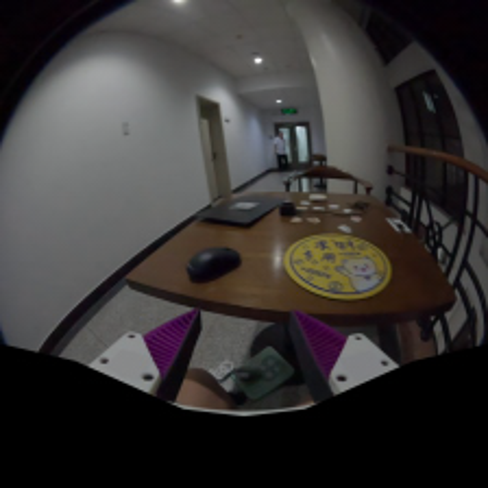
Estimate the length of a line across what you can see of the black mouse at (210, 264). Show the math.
Physical size ≈ 8.2 cm
Endpoints: (187, 272), (239, 255)
Size in the image = √((239 - 187)² + (272 - 255)²) = 55 px
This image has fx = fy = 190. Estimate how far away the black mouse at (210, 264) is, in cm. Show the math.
Distance from the camera = focal length × physical size / size in the image = 190 × 8.2 / 55 = 28.3 cm
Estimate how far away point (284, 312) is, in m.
0.204
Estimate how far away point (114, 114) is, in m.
1.047
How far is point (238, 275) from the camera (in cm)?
27.5
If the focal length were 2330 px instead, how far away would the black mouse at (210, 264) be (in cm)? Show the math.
Distance from the camera = focal length × physical size / size in the image = 2330 × 8.2 / 55 = 347.4 cm
